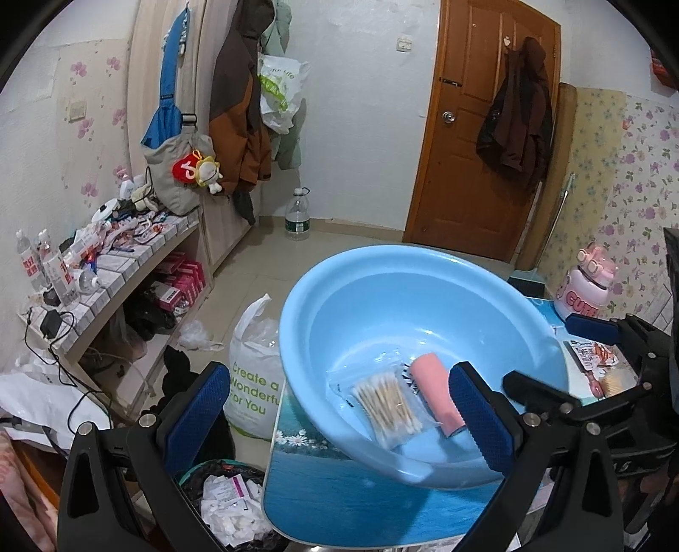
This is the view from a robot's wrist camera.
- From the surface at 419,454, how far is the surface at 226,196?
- 1232 millimeters
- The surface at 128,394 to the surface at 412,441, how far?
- 906 millimeters
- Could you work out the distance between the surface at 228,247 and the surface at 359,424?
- 1263 millimeters
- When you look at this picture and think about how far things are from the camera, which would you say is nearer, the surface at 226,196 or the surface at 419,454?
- the surface at 419,454
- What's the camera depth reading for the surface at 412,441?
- 195 millimeters
